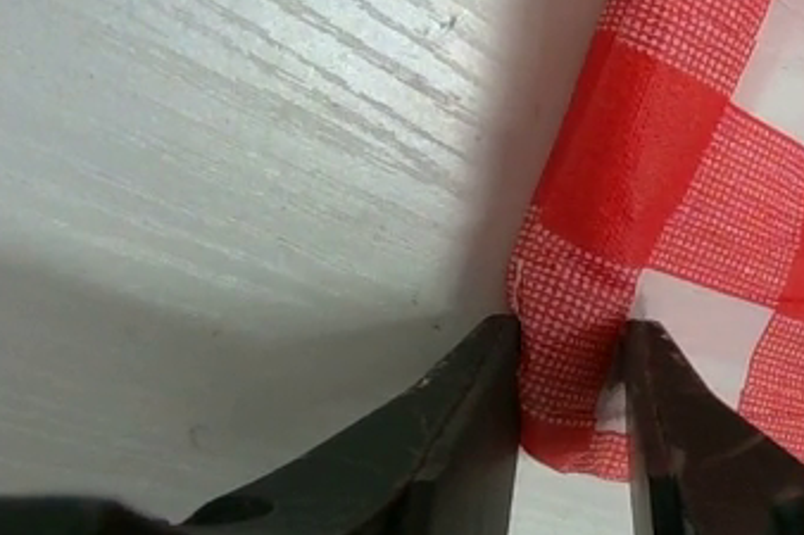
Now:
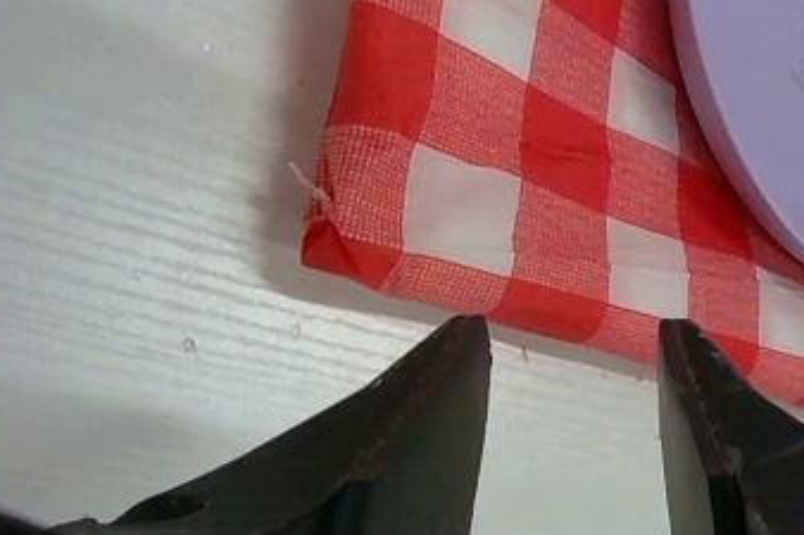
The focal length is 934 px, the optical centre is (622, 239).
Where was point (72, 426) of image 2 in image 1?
out of view
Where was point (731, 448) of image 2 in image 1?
on the gripper
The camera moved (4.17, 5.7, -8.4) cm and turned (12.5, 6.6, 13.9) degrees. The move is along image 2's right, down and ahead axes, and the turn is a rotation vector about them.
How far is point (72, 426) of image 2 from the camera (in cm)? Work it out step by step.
In image 1: out of view, so can't triangulate
Depth by eye ~ 18.6 cm
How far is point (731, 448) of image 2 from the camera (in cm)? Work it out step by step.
In image 1: it moves with the camera, so can't triangulate
Depth by eye ~ 9.2 cm
